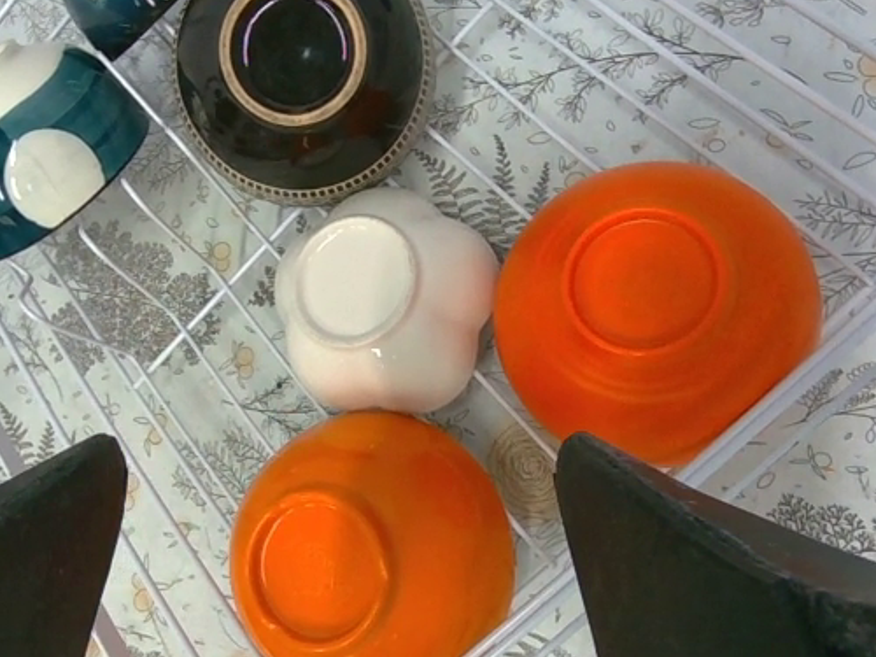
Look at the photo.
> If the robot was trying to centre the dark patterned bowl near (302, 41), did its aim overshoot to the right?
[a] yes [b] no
a
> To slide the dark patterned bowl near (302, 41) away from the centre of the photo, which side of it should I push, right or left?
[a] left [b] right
b
